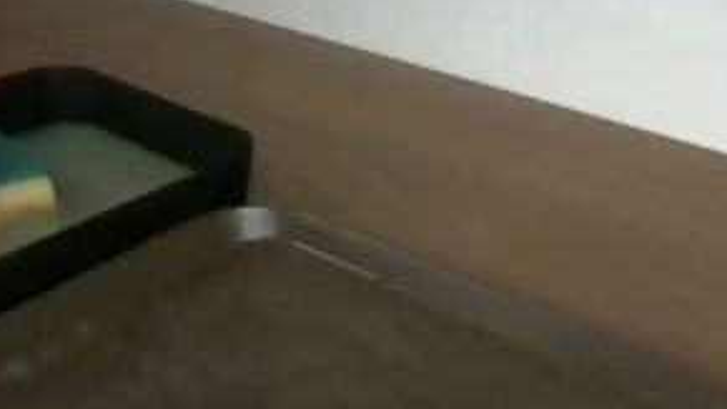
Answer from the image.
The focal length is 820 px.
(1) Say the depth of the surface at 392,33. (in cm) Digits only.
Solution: 74.7
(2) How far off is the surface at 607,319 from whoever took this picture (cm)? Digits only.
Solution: 41.6
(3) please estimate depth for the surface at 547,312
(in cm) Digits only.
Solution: 39.2
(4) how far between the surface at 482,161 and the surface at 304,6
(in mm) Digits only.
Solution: 304
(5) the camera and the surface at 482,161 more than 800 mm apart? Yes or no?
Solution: No.
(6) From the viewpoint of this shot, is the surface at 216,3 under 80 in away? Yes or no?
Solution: Yes.
